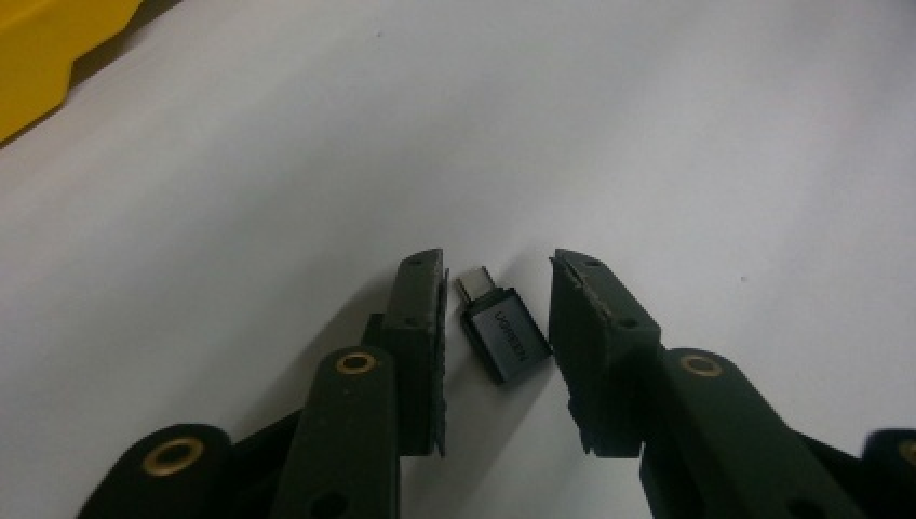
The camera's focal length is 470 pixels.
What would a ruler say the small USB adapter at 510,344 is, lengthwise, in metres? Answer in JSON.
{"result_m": 0.028}
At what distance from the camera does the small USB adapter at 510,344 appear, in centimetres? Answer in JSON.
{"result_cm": 10.9}
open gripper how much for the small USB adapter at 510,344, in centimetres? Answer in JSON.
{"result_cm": 1.5}
